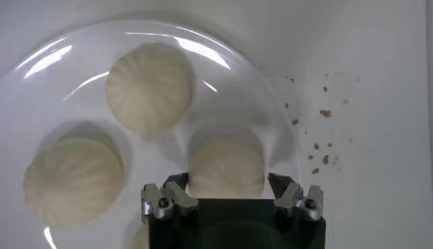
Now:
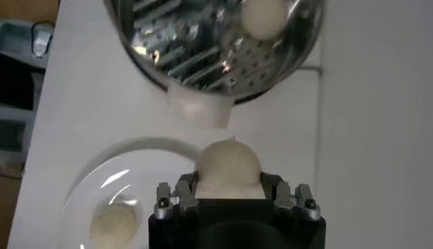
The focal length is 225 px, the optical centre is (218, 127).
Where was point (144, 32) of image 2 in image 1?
out of view
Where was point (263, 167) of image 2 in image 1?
[340, 54]
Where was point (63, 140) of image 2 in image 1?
out of view
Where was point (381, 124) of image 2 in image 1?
out of view
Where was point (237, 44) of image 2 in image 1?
out of view
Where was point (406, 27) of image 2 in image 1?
out of view
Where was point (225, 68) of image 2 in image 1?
out of view
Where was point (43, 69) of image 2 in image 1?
out of view
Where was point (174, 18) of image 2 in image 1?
out of view
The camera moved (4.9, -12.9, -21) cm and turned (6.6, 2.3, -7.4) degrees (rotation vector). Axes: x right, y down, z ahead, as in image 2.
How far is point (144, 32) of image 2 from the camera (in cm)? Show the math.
Same point in image 1: out of view, so can't triangulate
Depth by eye ~ 33.3 cm
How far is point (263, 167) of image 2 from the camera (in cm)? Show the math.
Same point in image 1: (340, 54)
Lens distortion: small
Corrected for the turn = (340, 54) rotated by (-6.6, -2.3, 7.4) degrees = (332, 98)
Shift in x = 332 - 263 = 69 px
Pixels from centre = 332 - 218 = 114 px
Depth = (focal length * move right - pixels from centre * move ahead) / shift = (225 * 4.9 - 114 * (-21)) / 69 = (1102.5 - (-2394)) / 69 = 3496.5 / 69 = 50.7 cm
